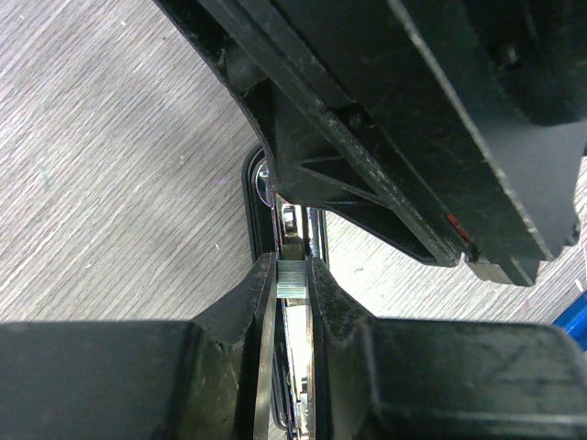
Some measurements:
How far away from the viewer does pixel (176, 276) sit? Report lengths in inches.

Roughly 7.4 inches.

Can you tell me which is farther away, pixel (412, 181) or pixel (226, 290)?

I think pixel (226, 290).

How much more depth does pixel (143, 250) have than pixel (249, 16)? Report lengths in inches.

Approximately 5.5 inches.

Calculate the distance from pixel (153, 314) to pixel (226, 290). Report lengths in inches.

Best guess: 1.6 inches.

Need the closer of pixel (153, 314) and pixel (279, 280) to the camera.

Pixel (279, 280) is closer.

